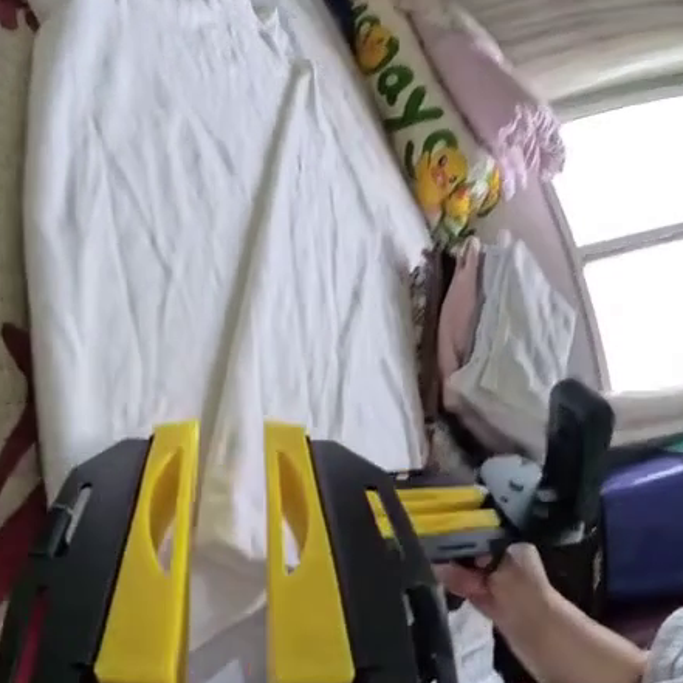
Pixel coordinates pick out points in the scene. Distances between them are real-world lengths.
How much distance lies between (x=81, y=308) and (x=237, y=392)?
10.6cm

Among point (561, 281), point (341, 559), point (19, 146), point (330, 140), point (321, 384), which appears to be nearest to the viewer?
point (341, 559)

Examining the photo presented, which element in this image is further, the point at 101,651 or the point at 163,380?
the point at 163,380

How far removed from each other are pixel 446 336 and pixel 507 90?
1.058m

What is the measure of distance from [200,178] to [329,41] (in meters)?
1.284

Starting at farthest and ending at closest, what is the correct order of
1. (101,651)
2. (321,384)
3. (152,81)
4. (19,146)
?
1. (321,384)
2. (152,81)
3. (19,146)
4. (101,651)

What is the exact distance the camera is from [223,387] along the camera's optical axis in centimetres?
24.0

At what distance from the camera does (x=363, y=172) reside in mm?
874

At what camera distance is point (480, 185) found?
1602 millimetres

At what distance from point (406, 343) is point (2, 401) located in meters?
0.722

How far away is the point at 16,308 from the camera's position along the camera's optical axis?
0.155m

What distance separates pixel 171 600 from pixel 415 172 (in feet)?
5.523

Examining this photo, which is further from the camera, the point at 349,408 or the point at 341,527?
the point at 349,408

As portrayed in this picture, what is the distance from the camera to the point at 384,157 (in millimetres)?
1279

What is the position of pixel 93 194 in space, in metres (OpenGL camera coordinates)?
(-0.121, 0.081, -0.194)

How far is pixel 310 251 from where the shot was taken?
1.375 feet

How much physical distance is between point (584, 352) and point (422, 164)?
1054 mm

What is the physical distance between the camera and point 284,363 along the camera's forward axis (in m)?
0.311

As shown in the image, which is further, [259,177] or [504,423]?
[504,423]

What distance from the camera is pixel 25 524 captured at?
128 millimetres

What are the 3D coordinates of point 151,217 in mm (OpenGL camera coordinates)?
(-104, 74, -229)

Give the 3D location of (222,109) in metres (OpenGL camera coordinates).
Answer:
(-0.094, 0.210, -0.354)

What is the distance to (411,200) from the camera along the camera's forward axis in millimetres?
1533
